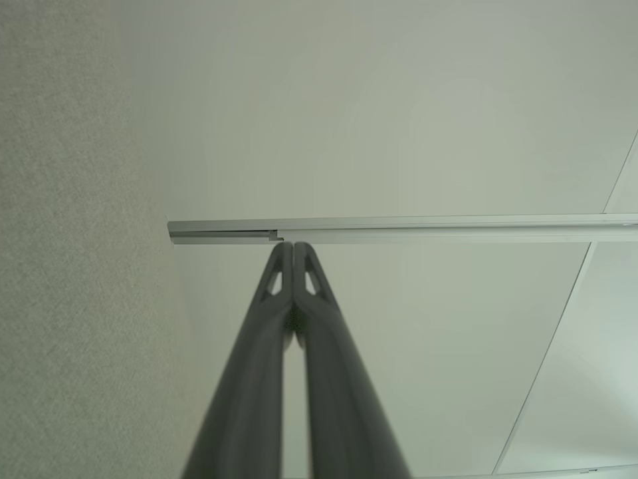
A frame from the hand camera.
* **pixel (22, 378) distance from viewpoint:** 0.175 m
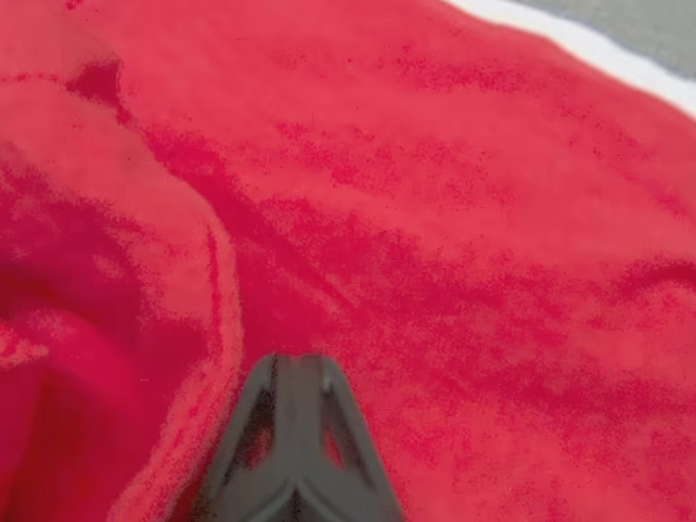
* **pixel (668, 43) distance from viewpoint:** 0.225 m
